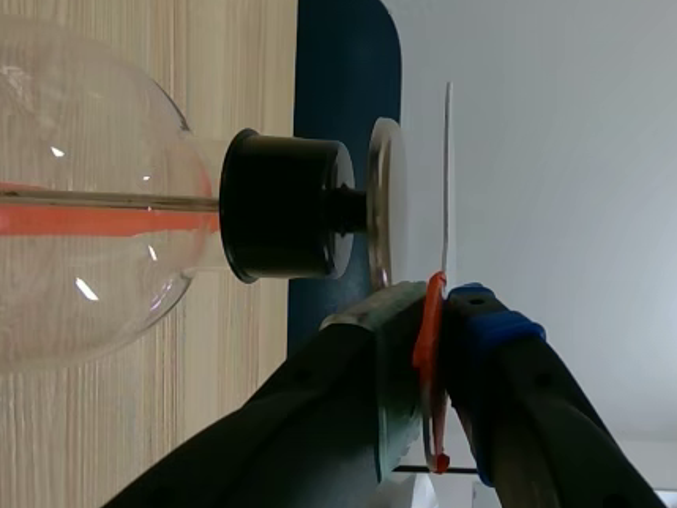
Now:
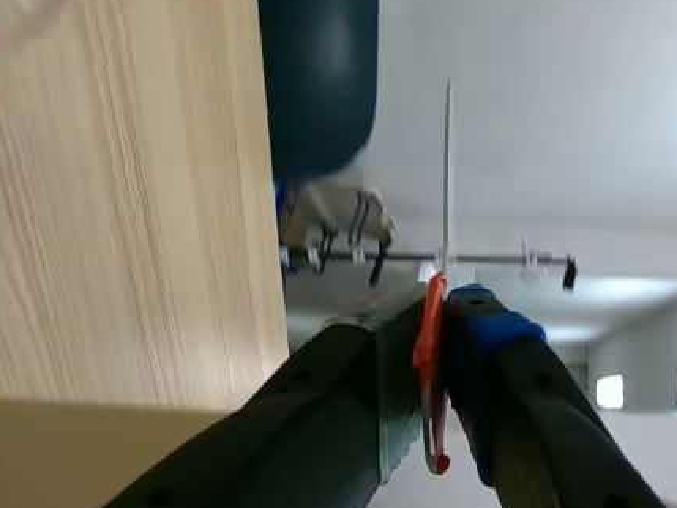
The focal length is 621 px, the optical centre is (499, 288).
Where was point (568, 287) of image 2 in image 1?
hidden
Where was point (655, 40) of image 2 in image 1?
[642, 264]
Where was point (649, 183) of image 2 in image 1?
[646, 393]
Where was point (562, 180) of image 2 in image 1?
hidden
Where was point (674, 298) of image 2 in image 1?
out of view
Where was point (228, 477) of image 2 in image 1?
on the gripper
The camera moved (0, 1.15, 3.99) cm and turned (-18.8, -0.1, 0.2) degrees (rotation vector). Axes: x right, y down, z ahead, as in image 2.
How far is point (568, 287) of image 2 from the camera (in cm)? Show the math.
Match in image 1: hidden, so can't triangulate
Depth by eye ≈ 189.7 cm
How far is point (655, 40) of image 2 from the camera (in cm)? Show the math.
Match in image 1: (642, 264)
Lens distortion: small
Without the rotation = (642, 264) rotated by (18.8, 0.1, -0.2) degrees = (653, 49)
Parallax in y = 49 - 40 = 9 px, too small to triangulate
Depth by eye ≈ 138.2 cm
